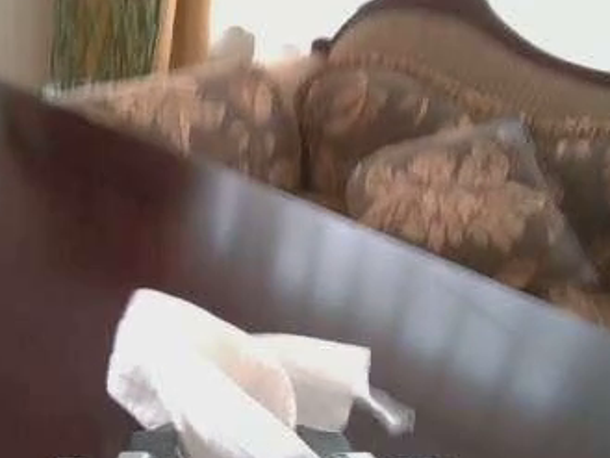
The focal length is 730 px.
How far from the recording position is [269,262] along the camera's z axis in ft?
1.201

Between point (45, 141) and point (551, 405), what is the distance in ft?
1.099

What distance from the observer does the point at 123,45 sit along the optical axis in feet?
6.655

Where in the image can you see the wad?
[234,388]

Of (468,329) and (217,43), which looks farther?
(217,43)

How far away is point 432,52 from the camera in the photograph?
1597mm

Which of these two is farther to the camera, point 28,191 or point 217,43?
point 217,43

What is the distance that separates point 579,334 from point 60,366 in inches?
9.12

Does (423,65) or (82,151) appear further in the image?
(423,65)

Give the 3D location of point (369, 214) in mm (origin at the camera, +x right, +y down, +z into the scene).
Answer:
(107, -24, 1278)

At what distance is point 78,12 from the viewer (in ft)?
6.401

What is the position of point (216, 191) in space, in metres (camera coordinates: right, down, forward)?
(-0.053, -0.022, 0.433)

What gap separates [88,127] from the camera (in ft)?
1.616

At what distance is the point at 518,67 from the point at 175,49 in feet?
4.702

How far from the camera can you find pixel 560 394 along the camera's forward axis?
0.303 m

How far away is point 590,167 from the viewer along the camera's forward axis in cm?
130.2

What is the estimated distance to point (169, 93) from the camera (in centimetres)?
133.4

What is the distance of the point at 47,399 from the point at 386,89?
128.3 cm
